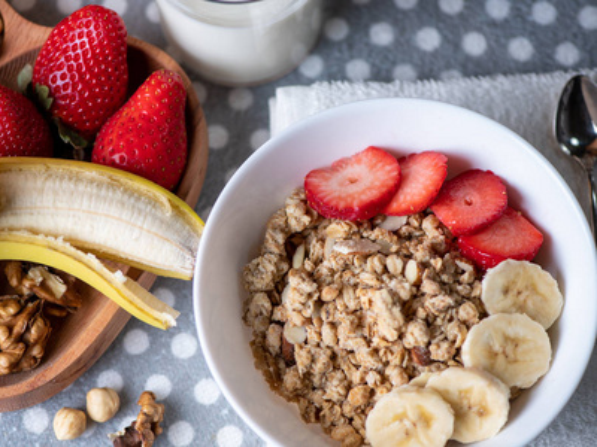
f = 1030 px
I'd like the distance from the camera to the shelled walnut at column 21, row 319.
37.8 centimetres
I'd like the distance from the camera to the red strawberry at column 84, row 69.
37.8 centimetres
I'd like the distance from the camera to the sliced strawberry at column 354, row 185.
34.0 centimetres
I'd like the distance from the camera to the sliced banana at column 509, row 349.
32.0 centimetres
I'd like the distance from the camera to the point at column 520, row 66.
42.0 centimetres
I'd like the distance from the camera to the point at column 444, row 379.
31.9 centimetres
